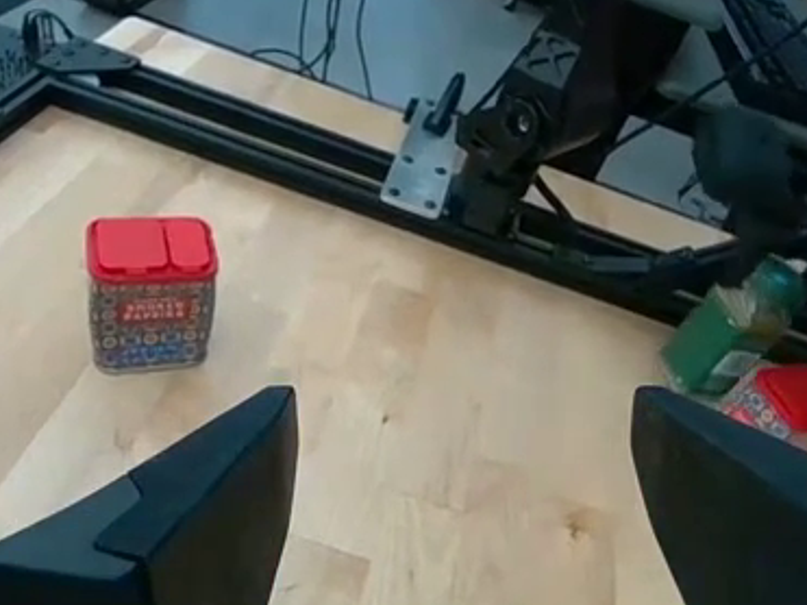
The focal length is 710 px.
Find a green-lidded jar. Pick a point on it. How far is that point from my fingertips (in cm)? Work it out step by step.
Where the fingertips would meet: pixel (462, 428), depth ≈ 11.0 cm
Green-lidded jar: pixel (718, 344), depth ≈ 46.6 cm
Ahead = object depth − fingertip depth = 46.6 − 11.0 = 35.6 cm
Right of the fingertips ≈ 20.3 cm
Down from the fingertips ≈ 0.7 cm
Total distance = √(ahead² + right² + down²) = √(35.6² + 20.3² + 0.7²) = 41.0 cm
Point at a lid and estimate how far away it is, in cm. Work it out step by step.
Location: (142, 247)
Opposite edges: (88, 250), (214, 250)
Size in pixels = 214 − 88 = 126 px
Actual size ≈ 6.3 cm
Depth = focal length × actual size ÷ size in pixels = 710 × 6.3 ÷ 126 = 35.5 cm
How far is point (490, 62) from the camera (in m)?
2.749
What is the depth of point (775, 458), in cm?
7.9
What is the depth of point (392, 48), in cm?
260.0
